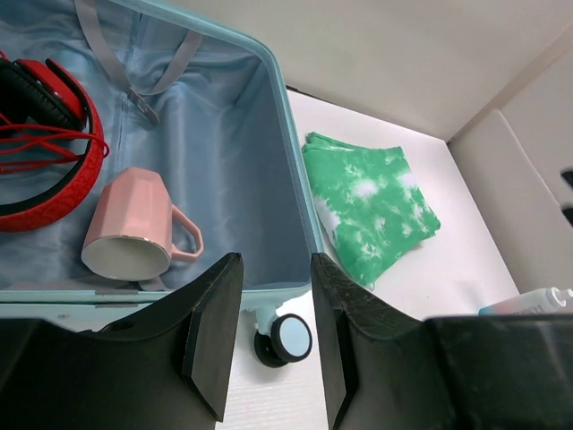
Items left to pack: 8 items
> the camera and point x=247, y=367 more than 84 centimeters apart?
No.
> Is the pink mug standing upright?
No, it's on its side.
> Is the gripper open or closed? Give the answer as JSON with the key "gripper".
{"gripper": "open"}
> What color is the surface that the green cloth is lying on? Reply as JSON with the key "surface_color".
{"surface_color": "white"}
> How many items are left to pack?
There are 8 items left to pack.
